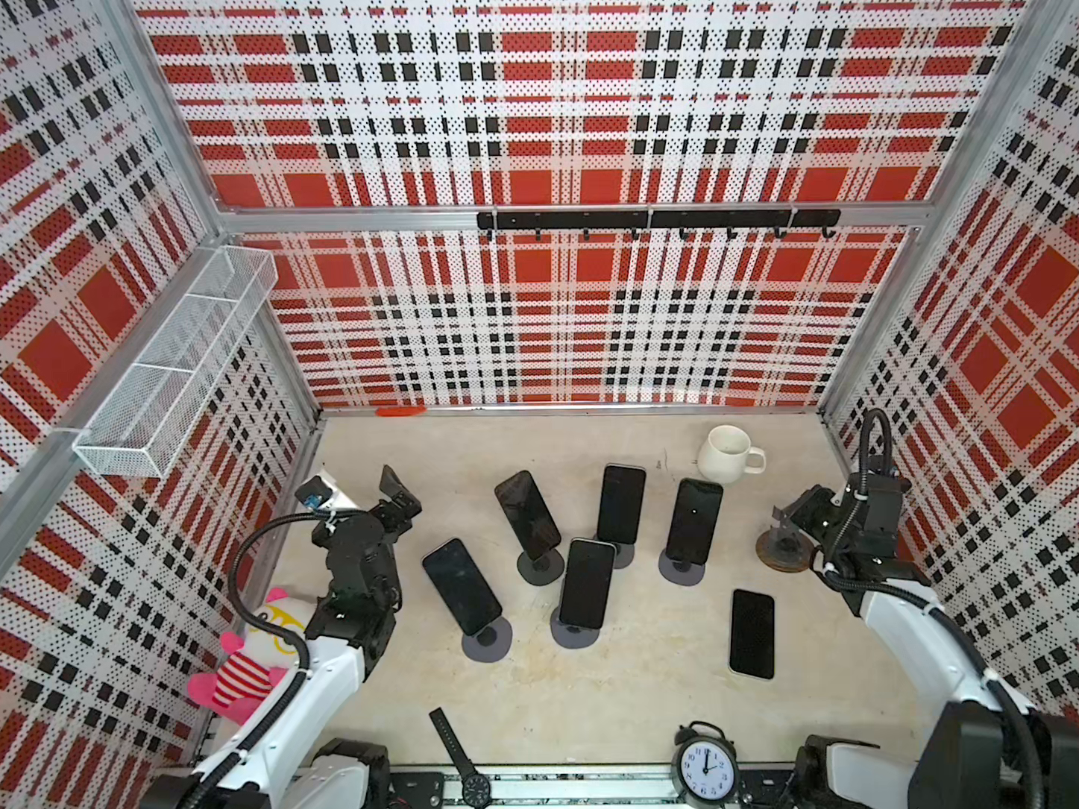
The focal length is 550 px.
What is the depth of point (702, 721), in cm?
81.2
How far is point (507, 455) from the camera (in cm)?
115.1
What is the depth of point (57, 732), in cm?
62.7
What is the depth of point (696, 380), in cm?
124.5
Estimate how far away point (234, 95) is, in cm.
78.9
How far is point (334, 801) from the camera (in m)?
0.583
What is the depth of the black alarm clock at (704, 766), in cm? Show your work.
Edges: (671, 760), (736, 772)
Physical size ≈ 9.1 cm
Size in the image = √((736 − 671)² + (772 − 760)²) = 66 px
Depth = focal length × physical size / size in the image = 550 × 9.1 / 66 = 75.8 cm
